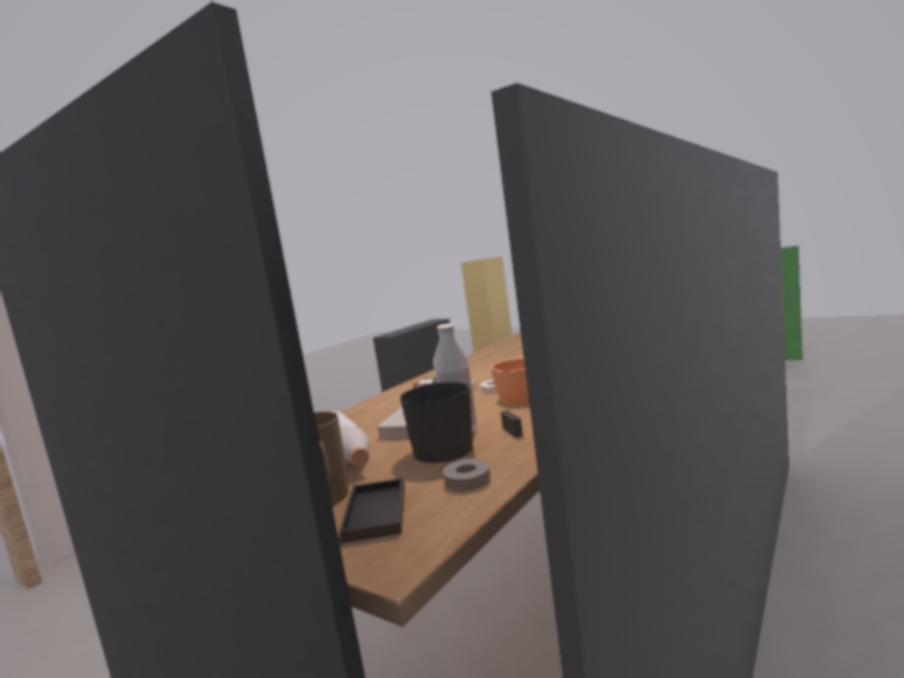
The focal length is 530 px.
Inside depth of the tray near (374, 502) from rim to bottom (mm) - 12 mm
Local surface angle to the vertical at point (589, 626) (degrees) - 0 deg
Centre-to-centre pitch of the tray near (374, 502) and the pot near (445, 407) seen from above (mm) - 218 mm
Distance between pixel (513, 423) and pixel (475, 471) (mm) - 177 mm
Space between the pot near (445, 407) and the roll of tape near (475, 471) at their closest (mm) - 49 mm
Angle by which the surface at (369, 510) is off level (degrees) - 0 deg
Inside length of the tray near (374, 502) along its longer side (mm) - 128 mm
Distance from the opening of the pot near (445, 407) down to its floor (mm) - 105 mm
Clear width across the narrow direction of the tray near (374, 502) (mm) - 69 mm
